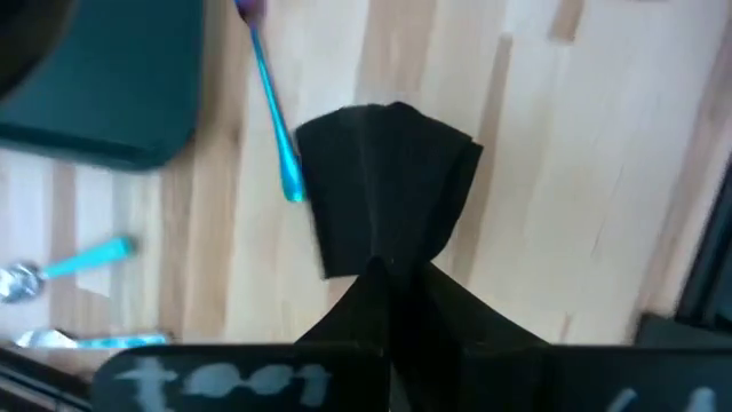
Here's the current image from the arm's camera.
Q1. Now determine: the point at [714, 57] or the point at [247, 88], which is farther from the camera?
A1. That would be the point at [247, 88].

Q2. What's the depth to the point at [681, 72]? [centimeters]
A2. Somewhere near 21.2cm.

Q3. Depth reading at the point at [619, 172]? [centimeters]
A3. The camera is 22.9cm from the point at [619, 172].

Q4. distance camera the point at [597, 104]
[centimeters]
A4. I'd estimate 22.7cm.

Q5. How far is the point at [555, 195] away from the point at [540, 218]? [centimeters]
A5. I get 1.8cm.

